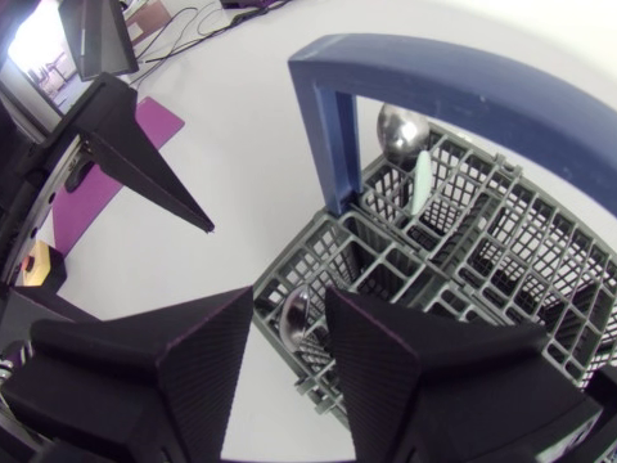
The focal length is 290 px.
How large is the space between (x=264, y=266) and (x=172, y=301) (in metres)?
0.11

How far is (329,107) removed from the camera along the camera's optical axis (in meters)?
0.08

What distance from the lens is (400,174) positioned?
0.15 m

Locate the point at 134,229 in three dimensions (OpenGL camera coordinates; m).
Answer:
(-0.241, 0.000, -0.356)

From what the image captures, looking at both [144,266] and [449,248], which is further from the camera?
[144,266]

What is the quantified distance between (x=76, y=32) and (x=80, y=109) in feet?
3.27

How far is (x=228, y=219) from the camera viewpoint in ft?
1.04

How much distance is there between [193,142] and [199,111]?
0.08 metres

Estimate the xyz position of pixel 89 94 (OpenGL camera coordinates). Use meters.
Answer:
(-0.111, 0.069, -0.106)

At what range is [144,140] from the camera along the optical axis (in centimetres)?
11.4

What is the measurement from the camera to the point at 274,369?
0.23 m

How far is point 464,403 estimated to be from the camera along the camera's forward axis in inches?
1.38

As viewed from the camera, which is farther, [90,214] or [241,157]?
[90,214]

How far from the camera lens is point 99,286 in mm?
328

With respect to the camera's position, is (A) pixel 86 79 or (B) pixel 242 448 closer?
(B) pixel 242 448

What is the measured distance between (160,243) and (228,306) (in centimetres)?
30.5

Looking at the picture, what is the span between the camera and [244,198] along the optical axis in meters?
0.32

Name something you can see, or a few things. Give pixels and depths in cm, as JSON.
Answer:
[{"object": "shiny utensil", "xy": [295, 320], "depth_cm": 11.5}, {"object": "pale green utensil", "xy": [423, 180], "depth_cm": 11.4}, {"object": "spoon bowl", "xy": [400, 129], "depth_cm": 13.3}]
